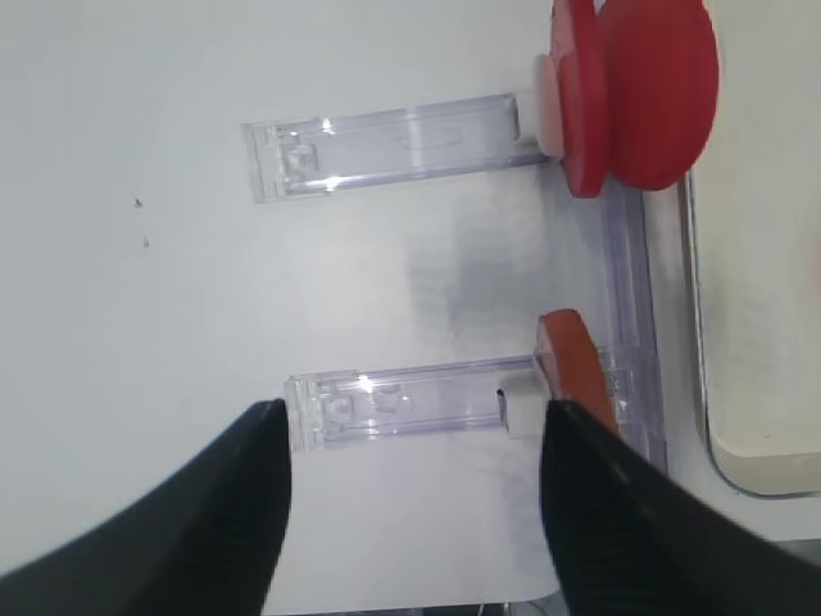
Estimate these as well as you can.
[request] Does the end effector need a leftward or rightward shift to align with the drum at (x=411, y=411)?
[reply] I can't find the drum in this picture.
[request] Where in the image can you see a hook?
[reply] I can't answer that: there isn't a hook in the photo.
